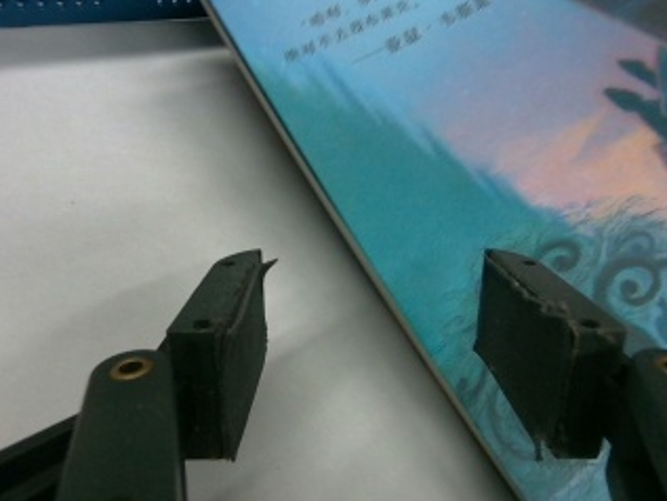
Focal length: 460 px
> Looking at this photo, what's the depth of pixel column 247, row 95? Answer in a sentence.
Seen from the camera, pixel column 247, row 95 lies at a depth of 18.4 centimeters.
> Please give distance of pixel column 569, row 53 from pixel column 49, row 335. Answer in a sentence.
The estimated distance from pixel column 49, row 335 to pixel column 569, row 53 is 17.4 centimeters.
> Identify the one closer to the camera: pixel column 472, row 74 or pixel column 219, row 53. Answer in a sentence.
Of pixel column 472, row 74 and pixel column 219, row 53, the lower depth value goes to pixel column 472, row 74.
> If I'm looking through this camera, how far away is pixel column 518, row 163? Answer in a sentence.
Along the camera's viewing axis, pixel column 518, row 163 is 14.3 centimeters out.
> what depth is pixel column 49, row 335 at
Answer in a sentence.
The z-distance from the camera to pixel column 49, row 335 is 11.1 centimeters.
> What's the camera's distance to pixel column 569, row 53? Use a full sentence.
The camera's distance to pixel column 569, row 53 comes out to 14.8 centimeters.
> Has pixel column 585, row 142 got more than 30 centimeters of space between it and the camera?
no
